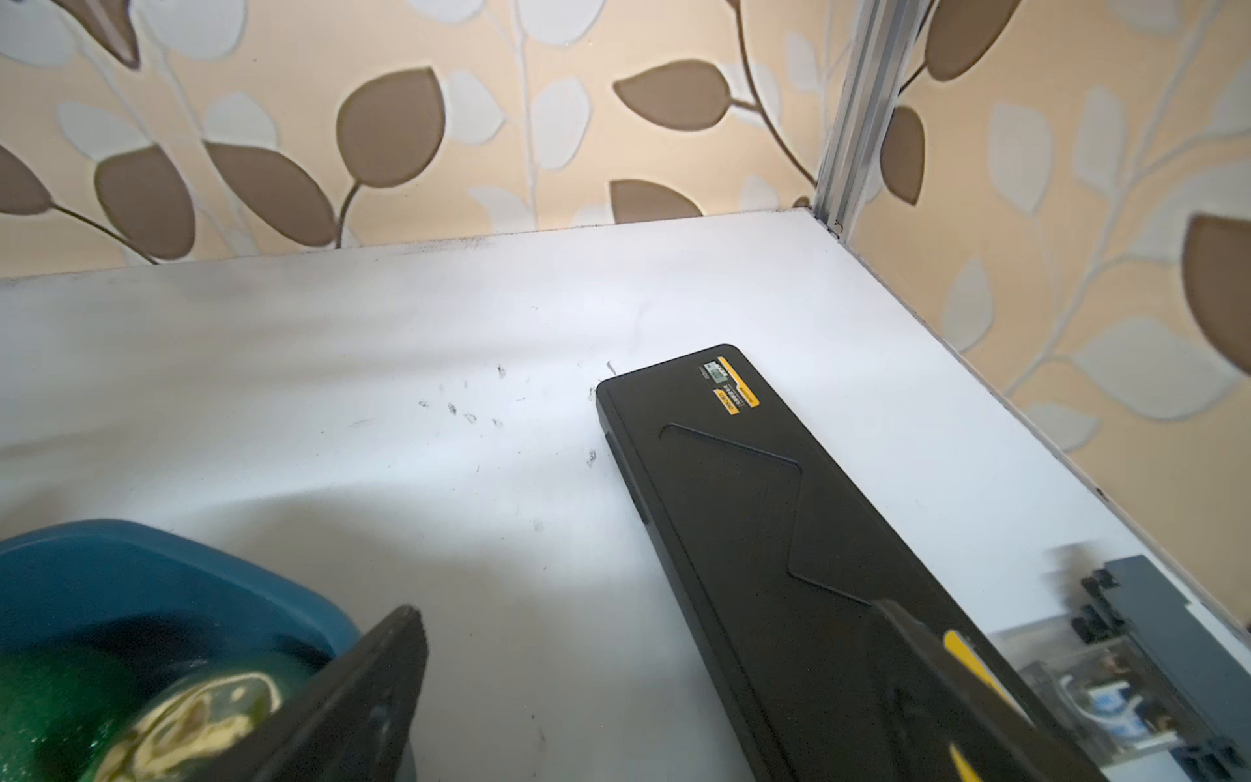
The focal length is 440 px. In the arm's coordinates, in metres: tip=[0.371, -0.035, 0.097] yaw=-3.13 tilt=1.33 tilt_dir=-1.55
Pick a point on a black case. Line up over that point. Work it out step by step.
Black case: at (779, 552)
Spot straight below the gripper: (641, 746)
Offset right in the picture ≈ 0.058 m
Offset up in the picture ≈ 0.055 m
Picture right, in the arm's axes = (cos(yaw), sin(yaw)) = (cos(-3.13), sin(-3.13)) = (-1.000, -0.012)
Picture up, in the arm's axes = (-sin(yaw), cos(yaw)) = (0.012, -1.000)
Move = offset right × picture right + offset up × picture up = 0.058 × (-1.000, -0.012) + 0.055 × (0.012, -1.000) = (-0.057, -0.056) m
New position = tip + move = (0.371, -0.035) + (-0.057, -0.056) = (0.314, -0.091) m
Distance to move = √((-0.057)² + (-0.056)²) = 0.080 m
Lined up before moving (within 0.02 m)? 0.080 ≥ 0.02, so no
